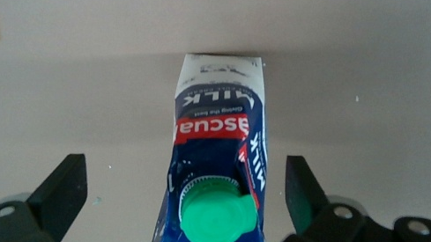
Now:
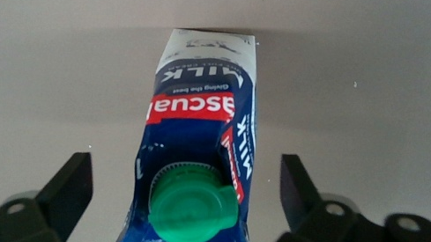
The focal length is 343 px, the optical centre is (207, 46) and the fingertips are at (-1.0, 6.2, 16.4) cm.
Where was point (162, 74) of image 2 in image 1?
[182, 99]
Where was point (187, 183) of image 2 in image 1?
[212, 194]
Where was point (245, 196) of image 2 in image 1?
[260, 206]
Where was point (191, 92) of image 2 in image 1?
[210, 115]
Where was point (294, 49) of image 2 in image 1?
[298, 68]
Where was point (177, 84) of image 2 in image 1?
[197, 107]
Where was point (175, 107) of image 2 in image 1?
[198, 129]
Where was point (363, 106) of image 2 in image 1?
[365, 119]
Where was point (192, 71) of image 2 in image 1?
[209, 96]
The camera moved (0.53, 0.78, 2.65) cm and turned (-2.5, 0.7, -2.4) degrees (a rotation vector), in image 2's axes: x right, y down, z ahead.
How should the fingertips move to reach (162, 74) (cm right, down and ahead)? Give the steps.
In image 1: (182, 99)
Lens distortion: small
Without the rotation = (182, 99) rotated by (2.5, -0.7, 2.4) degrees = (176, 83)
Disparity in x = 176 - 162 = 14 px
Pixels from centre = 176 - 207 = -31 px
Depth = (focal length * move right - pixels from centre * move ahead) / disparity = (343 * 0.53 - (-31) * 2.65) / 14 = (181.79 - (-82.15)) / 14 = 263.94 / 14 = 18.9 cm
Right of the camera = (x - centre x) * depth / focal length = (162 - 207) * 18.9 / 343 = -2.5 cm
Down from the camera = (y - centre y) * depth / focal length = (74 - 46) * 18.9 / 343 = 1.5 cm
From the fingertips = (right, down, depth) - fingertips = (-2.5, 1.5, 18.9) - (-1.0, 6.2, 16.4) = (-1.5, -4.7, 2.5) cm
Would closing now pinch that exact spot? no
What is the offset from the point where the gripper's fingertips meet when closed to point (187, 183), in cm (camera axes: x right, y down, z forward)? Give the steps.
In image 1: (212, 194)
Lens distortion: small
Without the rotation = (212, 194) rotated by (2.5, -0.7, 2.4) degrees = (202, 177)
Disparity in x = 202 - 187 = 15 px
Pixels from centre = 202 - 207 = -5 px
Depth = (focal length * move right - pixels from centre * move ahead) / disparity = (343 * 0.53 - (-5) * 2.65) / 15 = (181.79 - (-13.25)) / 15 = 195.04 / 15 = 13.0 cm
Right of the camera = (x - centre x) * depth / focal length = (187 - 207) * 13.0 / 343 = -0.8 cm
Down from the camera = (y - centre y) * depth / focal length = (183 - 46) * 13.0 / 343 = 5.2 cm
From the fingertips = (right, down, depth) - fingertips = (-0.8, 5.2, 13.0) - (-1.0, 6.2, 16.4) = (0.2, -1.0, -3.4) cm
Would closing now pinch that exact spot? maybe
